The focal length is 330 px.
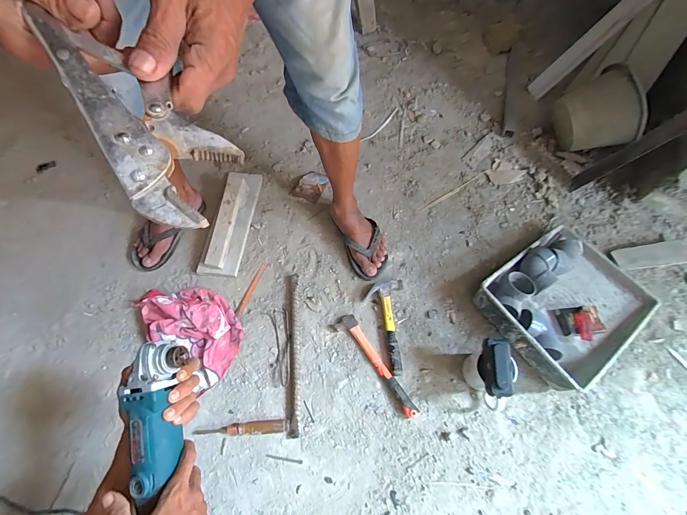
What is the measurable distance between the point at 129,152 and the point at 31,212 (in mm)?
1091

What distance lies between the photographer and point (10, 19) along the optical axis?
21.9 centimetres

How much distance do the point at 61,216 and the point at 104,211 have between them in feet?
0.44

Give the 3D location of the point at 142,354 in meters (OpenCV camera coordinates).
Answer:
(-0.277, 0.133, 0.452)

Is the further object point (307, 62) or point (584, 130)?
point (584, 130)

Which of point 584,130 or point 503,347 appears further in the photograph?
point 584,130

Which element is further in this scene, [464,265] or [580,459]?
[464,265]

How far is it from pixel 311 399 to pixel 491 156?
887 mm

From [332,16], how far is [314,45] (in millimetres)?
41

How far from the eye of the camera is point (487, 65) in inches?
49.46

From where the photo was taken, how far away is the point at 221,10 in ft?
0.78

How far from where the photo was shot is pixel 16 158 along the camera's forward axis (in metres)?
1.05

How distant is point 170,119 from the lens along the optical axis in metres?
0.23

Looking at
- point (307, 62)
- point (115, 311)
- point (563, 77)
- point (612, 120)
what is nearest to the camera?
point (307, 62)

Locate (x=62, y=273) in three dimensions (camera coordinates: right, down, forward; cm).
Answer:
(-74.6, 4.2, 87.3)

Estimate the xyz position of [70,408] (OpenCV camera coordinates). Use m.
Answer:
(-0.589, 0.325, 0.711)

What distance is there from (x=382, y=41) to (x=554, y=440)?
4.534 feet

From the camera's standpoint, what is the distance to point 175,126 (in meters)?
0.23

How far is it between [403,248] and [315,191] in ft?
1.01

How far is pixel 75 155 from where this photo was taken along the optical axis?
1.04m

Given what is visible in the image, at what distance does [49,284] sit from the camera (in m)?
0.86

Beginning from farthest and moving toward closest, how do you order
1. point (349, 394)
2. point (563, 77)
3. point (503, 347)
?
point (563, 77)
point (349, 394)
point (503, 347)

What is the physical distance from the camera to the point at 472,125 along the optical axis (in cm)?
113.0
